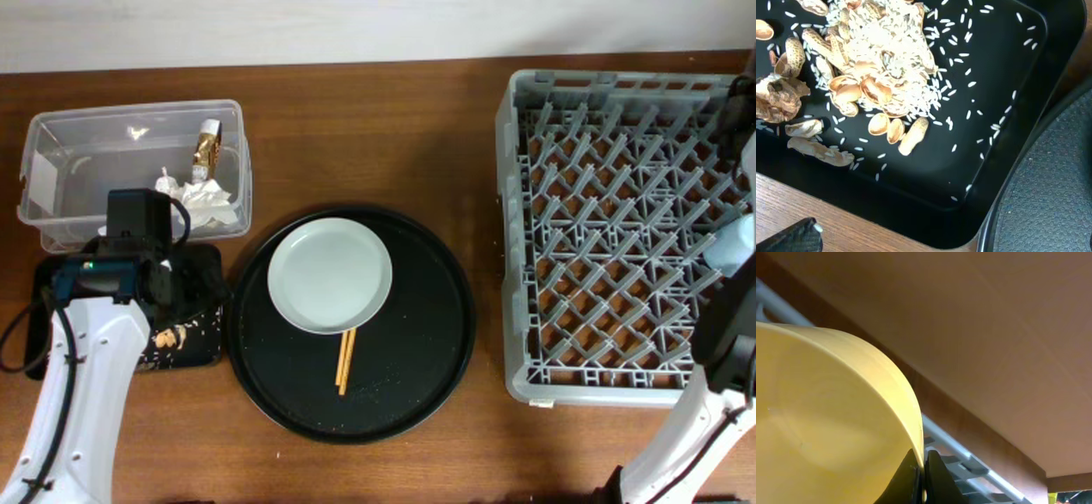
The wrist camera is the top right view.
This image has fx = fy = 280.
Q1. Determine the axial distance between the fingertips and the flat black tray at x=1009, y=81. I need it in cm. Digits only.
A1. 13.2

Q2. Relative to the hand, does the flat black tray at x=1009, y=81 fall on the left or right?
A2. right

